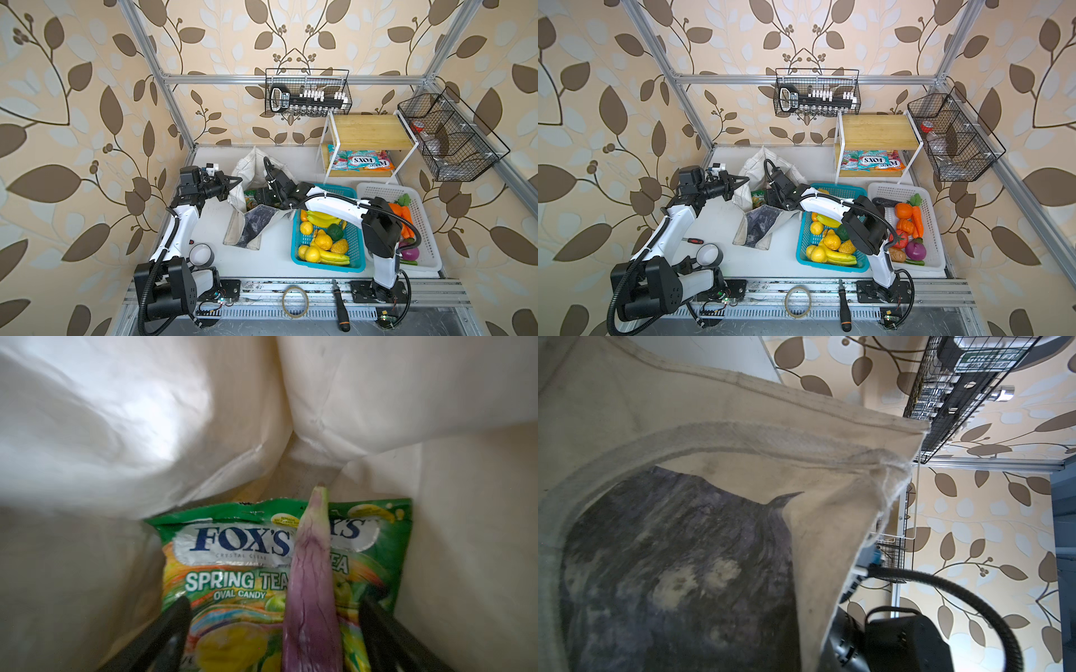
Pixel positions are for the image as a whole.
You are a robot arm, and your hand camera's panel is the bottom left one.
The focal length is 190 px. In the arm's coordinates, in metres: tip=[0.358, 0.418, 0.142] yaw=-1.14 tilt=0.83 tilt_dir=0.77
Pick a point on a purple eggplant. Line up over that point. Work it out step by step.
Purple eggplant: pixel (309, 583)
Spot straight below the gripper: (288, 597)
Error right in the image ≈ 0.015 m
Error up in the image ≈ 0.008 m
Image right, in the arm's axes = (cos(yaw), sin(yaw)) = (cos(-1.14), sin(-1.14)) = (0.418, -0.909)
Image up, in the arm's axes = (-sin(yaw), cos(yaw)) = (0.909, 0.418)
Move = error right × image right + error up × image up = 0.015 × (0.418, -0.909) + 0.008 × (0.909, 0.418) = (0.014, -0.010) m
Goal = tip + move = (0.358, 0.418) + (0.014, -0.010) = (0.372, 0.408) m
Distance to move = √(0.014² + (-0.010)²) = 0.017 m
Lined up already (within 0.02 m)? 0.017 < 0.02, so yes
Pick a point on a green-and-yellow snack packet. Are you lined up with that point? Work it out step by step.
Green-and-yellow snack packet: pixel (233, 569)
Spot straight below the gripper: (288, 597)
Error right in the image ≈ -0.037 m
Error up in the image ≈ 0.016 m
Image right, in the arm's axes = (cos(yaw), sin(yaw)) = (cos(-1.14), sin(-1.14)) = (0.418, -0.909)
Image up, in the arm's axes = (-sin(yaw), cos(yaw)) = (0.909, 0.418)
Move = error right × image right + error up × image up = -0.037 × (0.418, -0.909) + 0.016 × (0.909, 0.418) = (-0.001, 0.040) m
Goal = tip + move = (0.358, 0.418) + (-0.001, 0.040) = (0.357, 0.458) m
Distance to move = √((-0.001)² + 0.040²) = 0.040 m
Lined up (within 0.02 m)? 0.040 ≥ 0.02, so no
